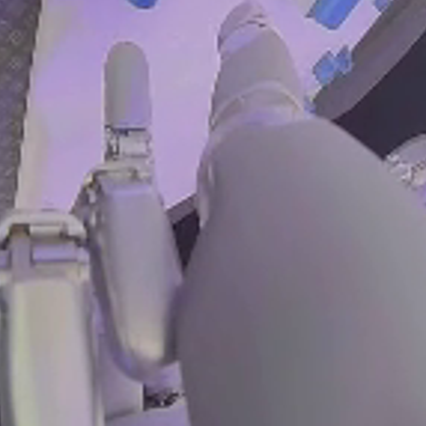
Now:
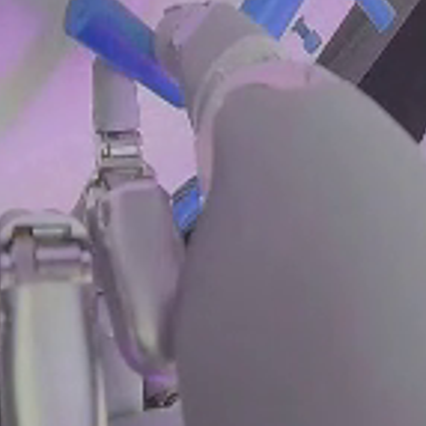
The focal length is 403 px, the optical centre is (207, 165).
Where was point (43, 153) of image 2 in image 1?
[171, 53]
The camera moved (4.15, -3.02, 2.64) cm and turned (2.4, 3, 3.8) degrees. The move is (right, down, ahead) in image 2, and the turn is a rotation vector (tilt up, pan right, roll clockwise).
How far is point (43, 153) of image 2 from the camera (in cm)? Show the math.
In image 1: (171, 53)
Lens distortion: too large to triangulate
Depth ≈ 16.9 cm
